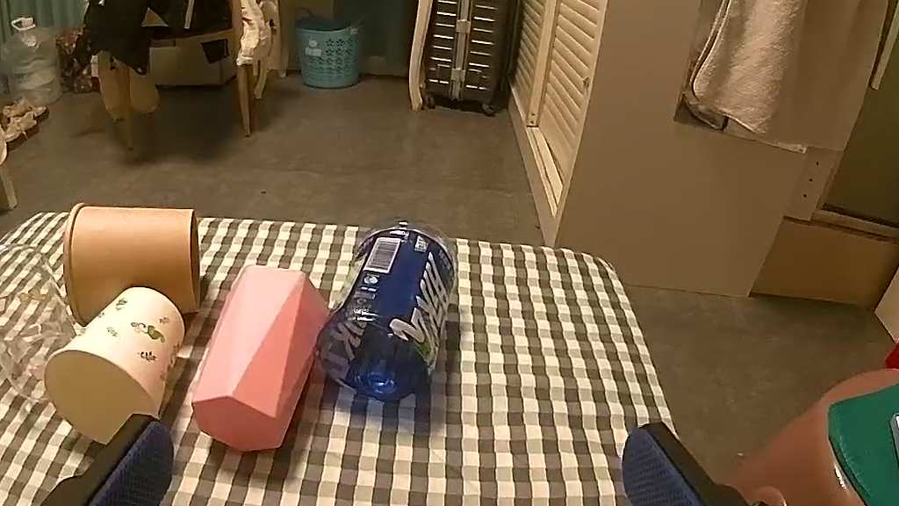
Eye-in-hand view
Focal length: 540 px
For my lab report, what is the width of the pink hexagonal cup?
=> about 0.057 m
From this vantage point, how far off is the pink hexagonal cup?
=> about 0.271 m
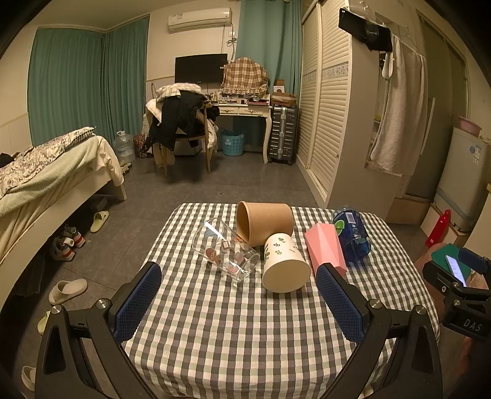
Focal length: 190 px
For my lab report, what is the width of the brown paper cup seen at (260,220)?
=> about 0.074 m
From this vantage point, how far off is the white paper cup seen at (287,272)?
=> about 0.250 m
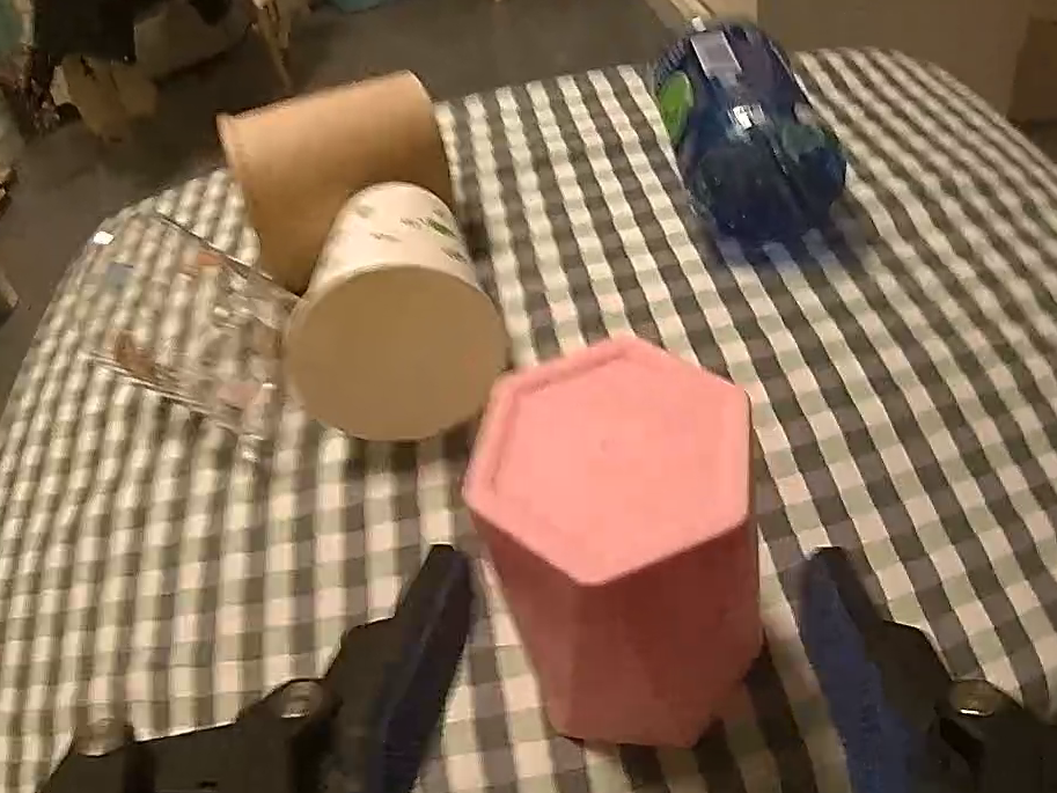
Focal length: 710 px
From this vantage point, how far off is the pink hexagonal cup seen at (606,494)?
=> about 0.116 m
